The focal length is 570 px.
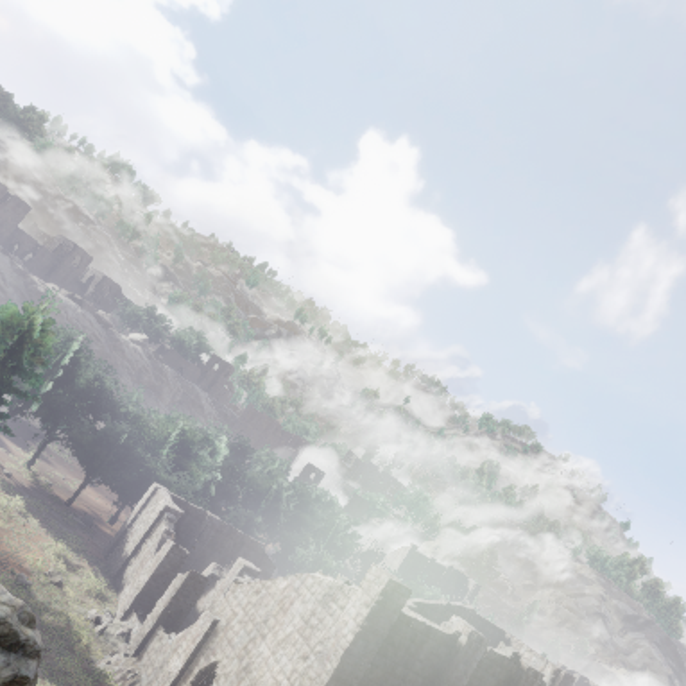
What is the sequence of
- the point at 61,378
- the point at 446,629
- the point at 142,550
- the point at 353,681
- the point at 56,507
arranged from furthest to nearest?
1. the point at 61,378
2. the point at 56,507
3. the point at 142,550
4. the point at 446,629
5. the point at 353,681

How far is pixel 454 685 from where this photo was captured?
21.3 meters

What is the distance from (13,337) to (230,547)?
23746 millimetres

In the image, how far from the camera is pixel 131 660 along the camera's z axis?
29821 millimetres

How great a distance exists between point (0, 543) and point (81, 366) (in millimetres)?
20984

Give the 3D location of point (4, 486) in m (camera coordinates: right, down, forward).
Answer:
(-24.30, 10.73, 42.51)

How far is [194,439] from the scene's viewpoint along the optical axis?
5704cm

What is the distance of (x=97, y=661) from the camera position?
28672mm

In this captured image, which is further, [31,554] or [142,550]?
[142,550]

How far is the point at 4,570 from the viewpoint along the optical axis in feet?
100

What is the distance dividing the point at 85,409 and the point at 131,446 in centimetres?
630

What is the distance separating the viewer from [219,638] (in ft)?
85.2

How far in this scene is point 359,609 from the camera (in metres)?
19.8

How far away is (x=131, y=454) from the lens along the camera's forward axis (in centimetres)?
5165

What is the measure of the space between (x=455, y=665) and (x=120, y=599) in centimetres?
2506

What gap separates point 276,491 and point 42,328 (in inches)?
1866

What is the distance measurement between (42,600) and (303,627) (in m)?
16.7

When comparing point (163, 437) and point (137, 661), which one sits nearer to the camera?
point (137, 661)

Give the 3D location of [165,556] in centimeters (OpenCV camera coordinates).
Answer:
(-1100, 1357, 3545)

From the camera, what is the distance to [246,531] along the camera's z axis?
2449 inches

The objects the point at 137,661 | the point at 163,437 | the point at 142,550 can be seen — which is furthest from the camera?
the point at 163,437

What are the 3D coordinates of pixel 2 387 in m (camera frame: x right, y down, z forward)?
(-18.55, 2.78, 32.98)
